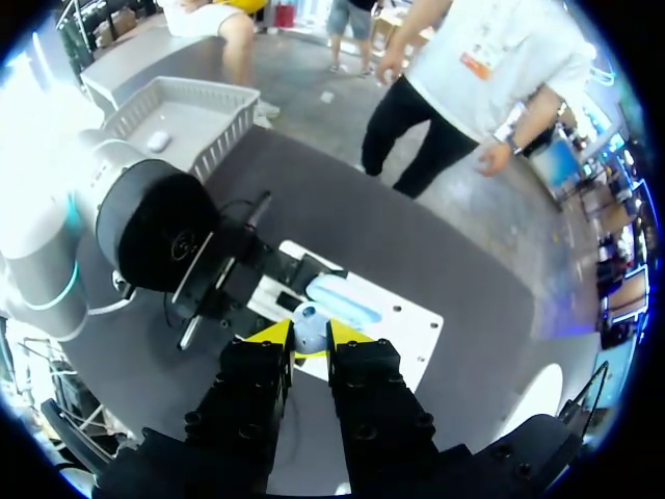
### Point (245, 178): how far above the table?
~0.0 inches.

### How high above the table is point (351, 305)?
~7.5 inches.

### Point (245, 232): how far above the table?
~6.7 inches.

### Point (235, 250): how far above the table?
~6.7 inches.

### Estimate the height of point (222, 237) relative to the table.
~6.8 inches.

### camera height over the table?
~12.3 inches.

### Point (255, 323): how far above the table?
~6.5 inches.

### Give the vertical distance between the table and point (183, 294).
~6.9 inches.

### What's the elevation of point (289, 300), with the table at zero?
~1.1 inches.

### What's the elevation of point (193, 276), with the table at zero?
~6.9 inches.

